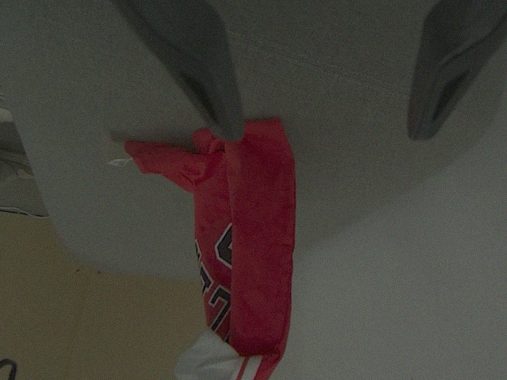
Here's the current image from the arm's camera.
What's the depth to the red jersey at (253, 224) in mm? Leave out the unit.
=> 373
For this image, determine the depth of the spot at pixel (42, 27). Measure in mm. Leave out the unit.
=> 345
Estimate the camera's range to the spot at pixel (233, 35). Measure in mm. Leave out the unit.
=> 353
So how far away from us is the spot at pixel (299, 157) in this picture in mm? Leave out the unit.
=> 467
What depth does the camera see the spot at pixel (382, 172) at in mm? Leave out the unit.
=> 498
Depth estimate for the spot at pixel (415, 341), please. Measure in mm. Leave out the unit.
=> 620
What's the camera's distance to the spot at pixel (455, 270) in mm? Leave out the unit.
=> 580
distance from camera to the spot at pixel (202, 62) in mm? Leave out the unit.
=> 92
